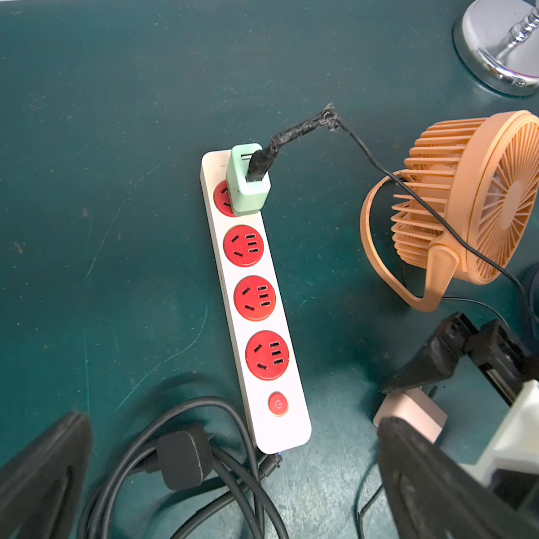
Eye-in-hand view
If y counts upward from the bottom of the image, does min(y of the green adapter, y of the cream power strip) equal the y of the green adapter?
No

If y grows downward from the top of the photo, does the green adapter have a smaller y than the cream power strip?
Yes

